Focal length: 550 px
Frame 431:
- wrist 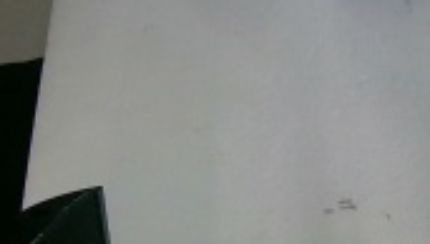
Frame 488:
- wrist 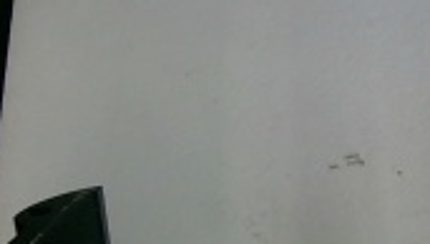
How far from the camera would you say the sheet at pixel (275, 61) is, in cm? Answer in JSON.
{"result_cm": 27.0}
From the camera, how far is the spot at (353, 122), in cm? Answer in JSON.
{"result_cm": 25.0}
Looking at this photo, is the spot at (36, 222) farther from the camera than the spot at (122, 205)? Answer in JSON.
{"result": false}
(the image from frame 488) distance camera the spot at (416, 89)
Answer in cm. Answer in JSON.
{"result_cm": 25.2}
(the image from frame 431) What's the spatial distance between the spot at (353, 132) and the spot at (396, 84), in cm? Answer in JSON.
{"result_cm": 4.1}
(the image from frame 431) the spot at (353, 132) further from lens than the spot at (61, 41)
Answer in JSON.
{"result": false}
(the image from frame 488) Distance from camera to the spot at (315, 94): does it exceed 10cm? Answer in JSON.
{"result": true}
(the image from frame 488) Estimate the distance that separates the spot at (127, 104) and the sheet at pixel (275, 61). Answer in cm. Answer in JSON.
{"result_cm": 7.4}
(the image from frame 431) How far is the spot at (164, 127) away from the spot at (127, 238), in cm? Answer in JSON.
{"result_cm": 6.5}
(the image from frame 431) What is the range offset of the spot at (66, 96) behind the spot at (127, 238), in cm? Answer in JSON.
{"result_cm": 5.5}
